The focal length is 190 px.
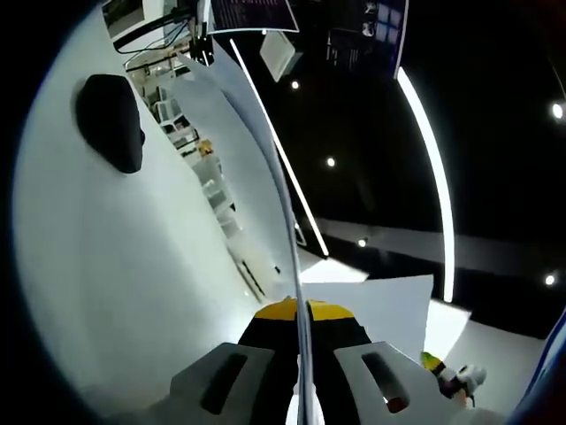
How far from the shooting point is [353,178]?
295.4 cm

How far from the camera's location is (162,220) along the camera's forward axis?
0.825 feet

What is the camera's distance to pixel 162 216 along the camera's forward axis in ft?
0.849

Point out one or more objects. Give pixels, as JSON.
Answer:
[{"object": "paper", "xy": [376, 312]}]

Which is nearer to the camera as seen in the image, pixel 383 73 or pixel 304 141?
pixel 383 73

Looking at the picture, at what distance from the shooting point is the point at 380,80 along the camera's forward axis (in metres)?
1.637

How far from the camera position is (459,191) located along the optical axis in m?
1.472

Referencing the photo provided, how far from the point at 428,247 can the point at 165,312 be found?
285.0cm

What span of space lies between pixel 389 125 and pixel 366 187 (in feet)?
3.620

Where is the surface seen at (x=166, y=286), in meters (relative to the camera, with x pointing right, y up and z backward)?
(-0.167, -0.092, -0.178)

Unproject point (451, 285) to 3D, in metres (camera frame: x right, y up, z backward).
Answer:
(1.873, -0.887, -1.597)

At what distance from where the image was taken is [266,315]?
0.275ft

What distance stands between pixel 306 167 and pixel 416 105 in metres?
2.768

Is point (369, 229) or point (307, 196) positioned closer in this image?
point (369, 229)

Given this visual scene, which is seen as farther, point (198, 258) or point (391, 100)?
point (391, 100)

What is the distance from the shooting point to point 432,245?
2.108m

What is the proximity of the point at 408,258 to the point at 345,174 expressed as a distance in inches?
68.54

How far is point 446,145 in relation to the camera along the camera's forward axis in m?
1.402
